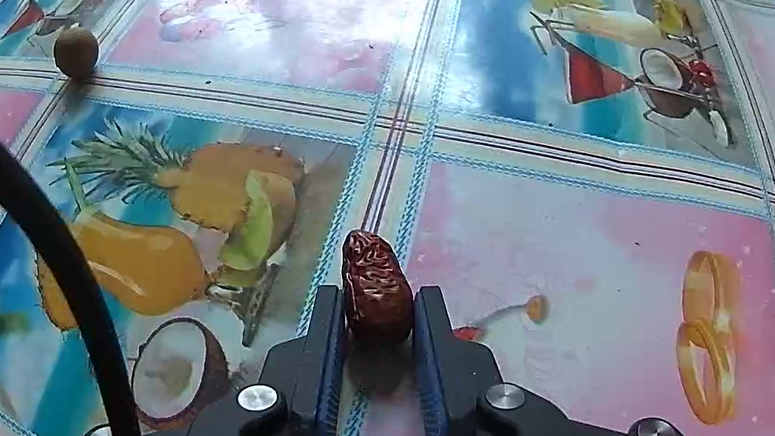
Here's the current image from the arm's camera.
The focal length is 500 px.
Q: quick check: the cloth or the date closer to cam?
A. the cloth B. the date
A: B
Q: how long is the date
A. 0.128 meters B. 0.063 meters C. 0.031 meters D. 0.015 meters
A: C
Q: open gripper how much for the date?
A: 0.016 meters.
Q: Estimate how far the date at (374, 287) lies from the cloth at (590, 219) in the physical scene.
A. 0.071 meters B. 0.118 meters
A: A
